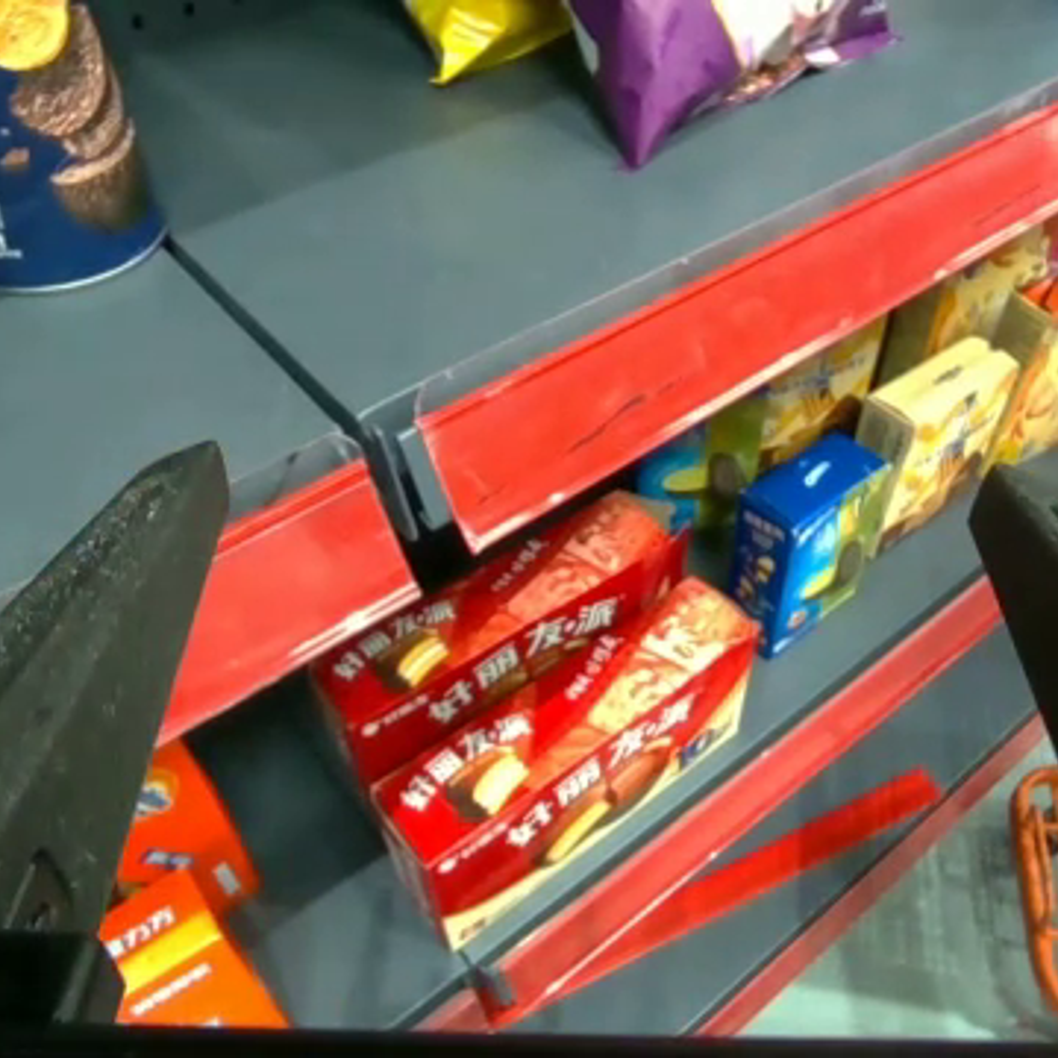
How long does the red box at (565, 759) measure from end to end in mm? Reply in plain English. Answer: around 243 mm
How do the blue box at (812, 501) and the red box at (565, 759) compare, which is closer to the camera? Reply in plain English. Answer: It's the red box.
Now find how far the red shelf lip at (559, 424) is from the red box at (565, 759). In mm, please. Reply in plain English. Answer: It's about 287 mm.
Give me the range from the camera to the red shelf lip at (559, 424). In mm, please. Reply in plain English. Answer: 278 mm, roughly.
